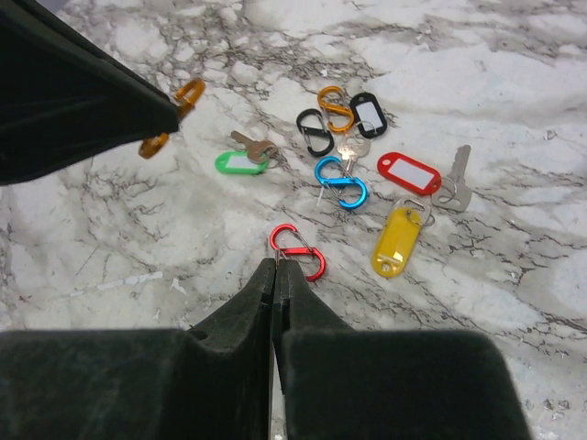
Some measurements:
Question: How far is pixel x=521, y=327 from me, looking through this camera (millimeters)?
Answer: Depth: 202 millimeters.

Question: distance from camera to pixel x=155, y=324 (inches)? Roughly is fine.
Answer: It's roughly 11 inches from the lens.

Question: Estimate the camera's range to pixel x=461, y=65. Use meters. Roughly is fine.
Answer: That's 0.29 meters.

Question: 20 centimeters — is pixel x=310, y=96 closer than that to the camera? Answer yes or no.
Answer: no

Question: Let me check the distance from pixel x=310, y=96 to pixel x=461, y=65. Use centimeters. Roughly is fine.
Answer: Somewhere around 12 centimeters.

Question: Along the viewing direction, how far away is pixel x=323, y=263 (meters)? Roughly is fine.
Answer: Somewhere near 0.24 meters.

